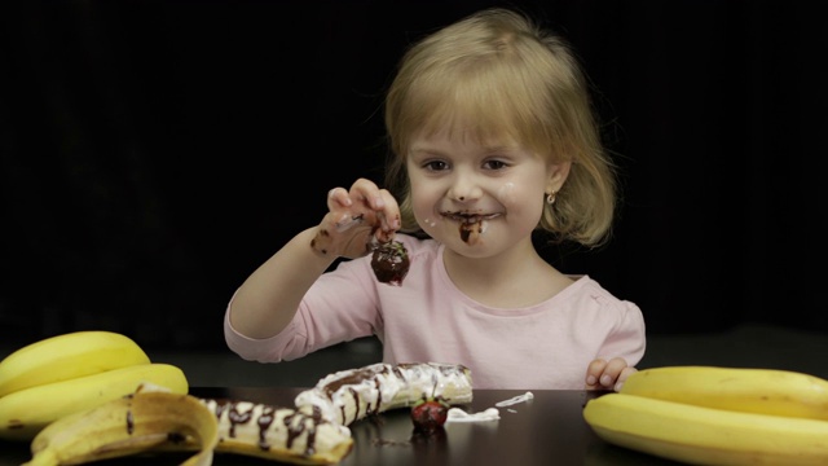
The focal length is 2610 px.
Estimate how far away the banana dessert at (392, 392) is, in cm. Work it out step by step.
Edges: (294, 406), (470, 373)
Actual size: about 11.3 cm
Size in the image = sqrt((470 - 294)^2 + (406 - 373)^2) = 179 px
Depth = focal length * actual size / size in the image = 2610 * 11.3 / 179 = 164.8 cm
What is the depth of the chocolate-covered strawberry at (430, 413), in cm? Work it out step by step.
Edges: (411, 416), (447, 416)
Actual size: about 2.3 cm
Size in the image = 447 - 411 = 36 px
Depth = focal length * actual size / size in the image = 2610 * 2.3 / 36 = 166.7 cm
